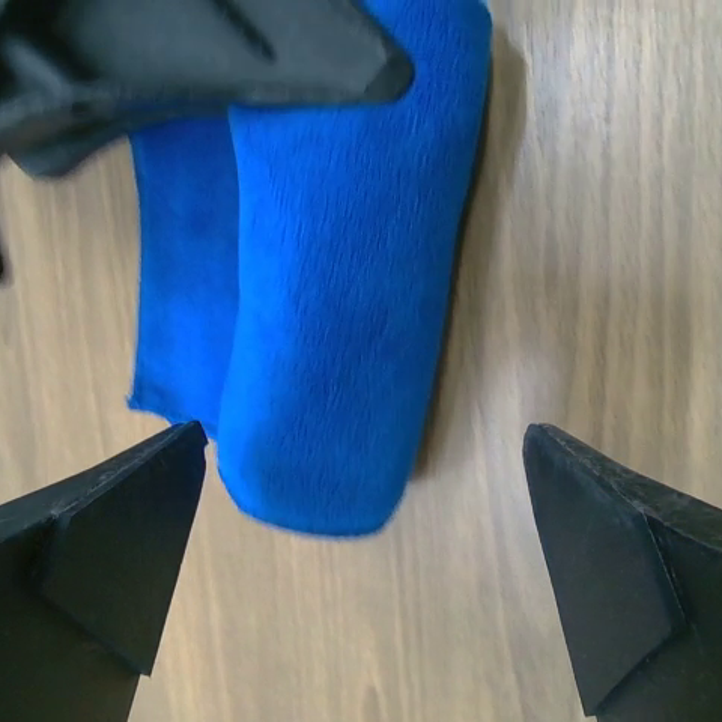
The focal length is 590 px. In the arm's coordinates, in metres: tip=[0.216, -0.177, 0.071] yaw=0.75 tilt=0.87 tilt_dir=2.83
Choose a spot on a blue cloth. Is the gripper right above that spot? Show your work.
Blue cloth: at (349, 191)
Where the gripper would land: (435, 401)
Offset right in the image ≈ -0.014 m
Offset up in the image ≈ 0.062 m
Image right, in the arm's axes = (cos(yaw), sin(yaw)) = (cos(0.75), sin(0.75)) = (0.732, 0.682)
Image up, in the arm's axes = (-sin(yaw), cos(yaw)) = (-0.682, 0.732)
Move = offset right * image right + offset up * image up = -0.014 * (0.732, 0.682) + 0.062 * (-0.682, 0.732) = (-0.053, 0.036) m
Goal = tip + move = (0.216, -0.177) + (-0.053, 0.036) = (0.163, -0.141) m
Distance to move = sqrt((-0.053)^2 + 0.036^2) = 0.064 m
Lined up (within 0.02 m)? 0.064 >= 0.02, so no
